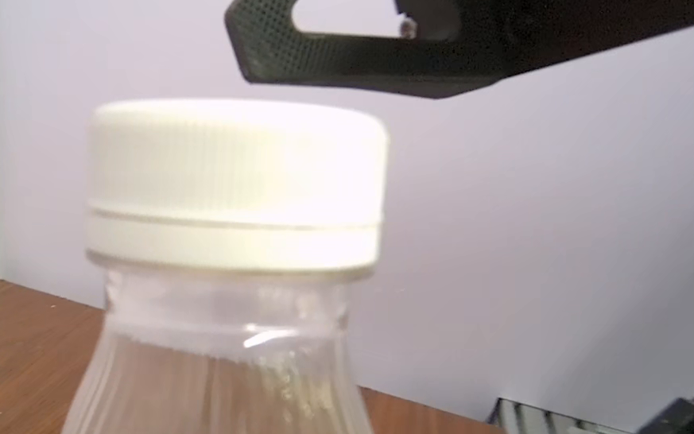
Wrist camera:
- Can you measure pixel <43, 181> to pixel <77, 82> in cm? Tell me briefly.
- Around 13.1 centimeters.
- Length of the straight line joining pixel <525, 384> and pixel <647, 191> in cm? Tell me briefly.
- roughly 19.9 centimeters
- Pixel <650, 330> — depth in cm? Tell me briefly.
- Roughly 60.1 centimeters from the viewpoint.
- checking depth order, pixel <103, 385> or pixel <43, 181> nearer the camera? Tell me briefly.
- Pixel <103, 385> is closest.
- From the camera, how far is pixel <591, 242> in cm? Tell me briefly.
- Pixel <591, 242> sits about 59.3 centimeters away.
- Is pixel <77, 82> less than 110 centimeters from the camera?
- Yes.
